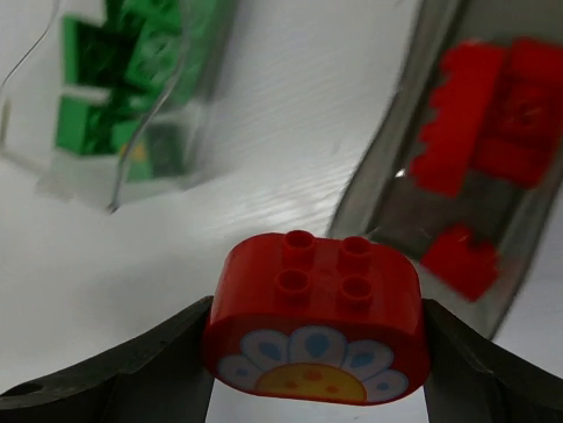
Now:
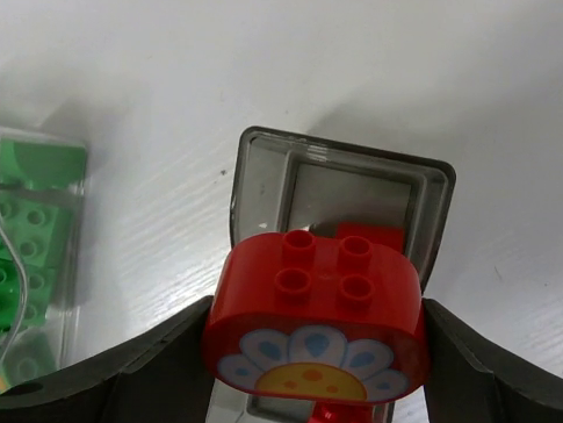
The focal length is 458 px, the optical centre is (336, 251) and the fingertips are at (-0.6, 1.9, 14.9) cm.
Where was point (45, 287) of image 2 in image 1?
[195, 65]
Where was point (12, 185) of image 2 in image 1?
out of view
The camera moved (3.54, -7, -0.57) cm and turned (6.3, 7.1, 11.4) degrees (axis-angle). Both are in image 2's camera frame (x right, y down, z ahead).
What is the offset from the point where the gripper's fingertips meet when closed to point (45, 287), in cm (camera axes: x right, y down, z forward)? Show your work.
Match in image 1: (195, 65)
Lens distortion: small
With the camera's turn undone = (195, 65) rotated by (-6.3, -7.1, -11.4) degrees = (106, 150)
Parallax in y = 150 - 287 = -137 px
Pixels from centre = 150 - 251 = -101 px
Depth = (focal length × move down - pixels from centre × move ahead) / parallax = (458 × (-7) - (-101) × (-0.57)) / (-137) = (-3206 - 57.57) / (-137) = -3263.57 / (-137) = 23.8 cm
Right of the camera ≈ -15.3 cm
Down from the camera ≈ 1.9 cm
From the fingertips = (right, down, depth) - fingertips = (-15.3, 1.9, 23.8) - (-0.6, 1.9, 14.9) = (-14.7, 0.0, 8.9) cm
Between the fingers? no
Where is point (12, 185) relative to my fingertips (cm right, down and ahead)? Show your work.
Match in image 1: out of view, so can't triangulate
Depth ≈ 19.6 cm
Right of the camera ≈ -14.1 cm
Down from the camera ≈ -2.9 cm
From the fingertips = (right, down, depth) - fingertips = (-14.1, -2.9, 19.6) - (-0.6, 1.9, 14.9) = (-13.5, -4.8, 4.7) cm
Between the fingers? no
